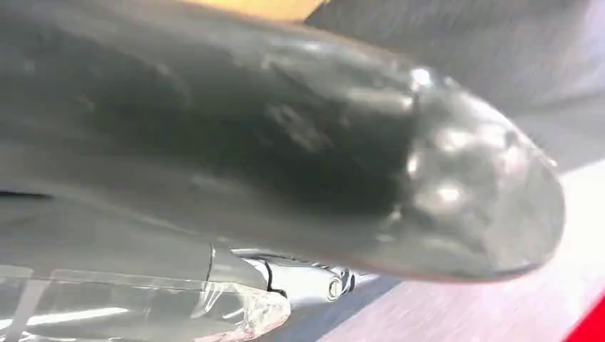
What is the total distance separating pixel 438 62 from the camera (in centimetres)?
137.8
